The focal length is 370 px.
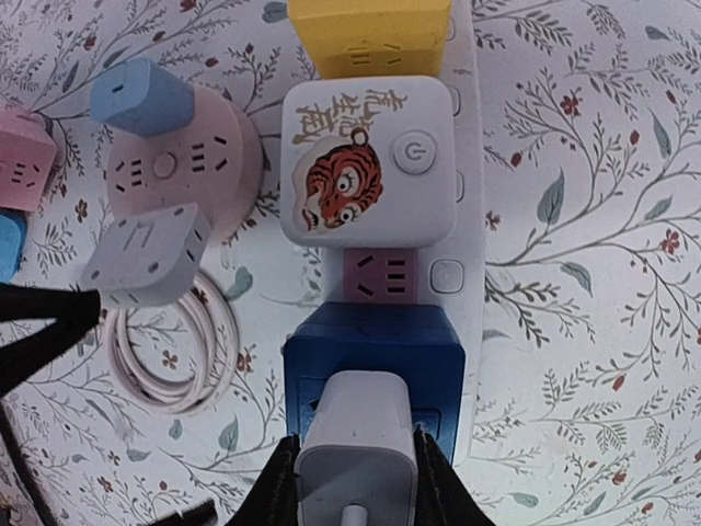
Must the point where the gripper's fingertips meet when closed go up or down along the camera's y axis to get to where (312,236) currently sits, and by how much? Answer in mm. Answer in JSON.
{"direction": "up", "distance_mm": 60}

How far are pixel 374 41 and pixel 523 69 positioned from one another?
0.11 m

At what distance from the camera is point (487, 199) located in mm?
192

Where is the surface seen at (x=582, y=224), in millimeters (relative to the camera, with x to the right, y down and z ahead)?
(130, -21, 184)

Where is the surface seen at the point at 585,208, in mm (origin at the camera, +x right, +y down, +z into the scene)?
(133, -30, 183)

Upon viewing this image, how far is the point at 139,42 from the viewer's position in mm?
220

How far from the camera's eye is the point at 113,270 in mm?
153

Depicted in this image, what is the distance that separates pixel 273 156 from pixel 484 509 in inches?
10.39

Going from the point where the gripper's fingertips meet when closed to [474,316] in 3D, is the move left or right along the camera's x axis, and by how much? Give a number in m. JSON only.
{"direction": "right", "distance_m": 0.058}

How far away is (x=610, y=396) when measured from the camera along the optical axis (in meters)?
0.19

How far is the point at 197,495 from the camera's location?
23.5 centimetres

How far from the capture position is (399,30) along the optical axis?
0.12m

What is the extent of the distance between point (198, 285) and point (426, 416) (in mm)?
163

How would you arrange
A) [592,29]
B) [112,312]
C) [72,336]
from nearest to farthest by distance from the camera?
[72,336], [592,29], [112,312]

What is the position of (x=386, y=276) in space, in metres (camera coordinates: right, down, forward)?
(0.015, 0.007, 0.170)

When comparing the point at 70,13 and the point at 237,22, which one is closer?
the point at 237,22

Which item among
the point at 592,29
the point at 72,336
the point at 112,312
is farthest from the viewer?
the point at 112,312

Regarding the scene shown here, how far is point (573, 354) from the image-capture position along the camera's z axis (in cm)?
18.9

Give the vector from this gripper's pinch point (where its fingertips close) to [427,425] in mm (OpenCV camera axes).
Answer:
(24, 3, 22)

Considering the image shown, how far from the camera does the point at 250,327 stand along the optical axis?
0.22 m

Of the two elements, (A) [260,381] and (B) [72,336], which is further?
(A) [260,381]

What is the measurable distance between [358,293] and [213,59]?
0.18m

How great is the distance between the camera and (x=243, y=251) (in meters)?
0.21

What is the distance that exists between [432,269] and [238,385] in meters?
0.14

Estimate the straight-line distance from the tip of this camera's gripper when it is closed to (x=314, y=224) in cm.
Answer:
6.9

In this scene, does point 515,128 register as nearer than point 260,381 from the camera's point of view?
Yes

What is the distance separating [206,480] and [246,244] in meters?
0.18
